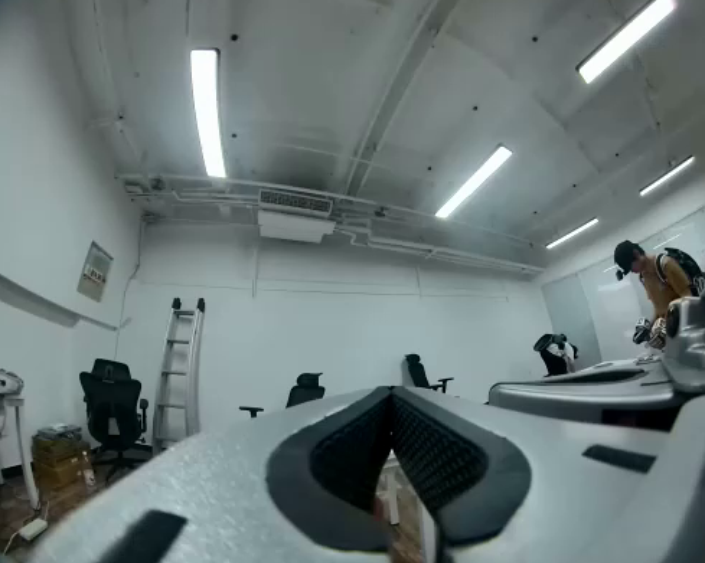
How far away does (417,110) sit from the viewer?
209.5 centimetres

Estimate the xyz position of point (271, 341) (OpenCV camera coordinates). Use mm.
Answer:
(-1073, 790, 2805)

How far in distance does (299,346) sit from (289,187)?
78.38 inches

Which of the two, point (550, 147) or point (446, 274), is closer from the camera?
point (550, 147)

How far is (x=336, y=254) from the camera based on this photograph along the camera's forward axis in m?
3.568

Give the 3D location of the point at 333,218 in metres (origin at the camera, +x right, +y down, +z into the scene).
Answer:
(-0.278, -0.901, 3.059)

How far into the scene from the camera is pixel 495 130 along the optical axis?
2200 millimetres

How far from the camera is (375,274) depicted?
3.627 metres

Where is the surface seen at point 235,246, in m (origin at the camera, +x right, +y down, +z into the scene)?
(-1.742, -0.505, 3.113)

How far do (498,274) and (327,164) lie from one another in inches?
178.46

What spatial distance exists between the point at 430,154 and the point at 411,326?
2673 millimetres

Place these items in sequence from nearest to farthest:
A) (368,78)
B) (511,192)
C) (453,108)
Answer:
(368,78) < (453,108) < (511,192)

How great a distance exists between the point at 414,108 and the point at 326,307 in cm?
286.4

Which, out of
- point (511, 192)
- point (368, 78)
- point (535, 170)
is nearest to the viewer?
point (368, 78)

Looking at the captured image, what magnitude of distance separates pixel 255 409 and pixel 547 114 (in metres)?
5.023

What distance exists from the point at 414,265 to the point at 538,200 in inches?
121.43

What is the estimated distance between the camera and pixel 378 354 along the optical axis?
10.249ft

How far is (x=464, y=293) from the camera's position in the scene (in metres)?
4.040

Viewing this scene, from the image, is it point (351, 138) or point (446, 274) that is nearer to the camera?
point (351, 138)

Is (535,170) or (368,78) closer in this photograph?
(368,78)

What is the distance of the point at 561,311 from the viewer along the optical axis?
3988 millimetres

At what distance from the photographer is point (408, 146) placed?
2579 millimetres

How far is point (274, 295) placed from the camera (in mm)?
3043
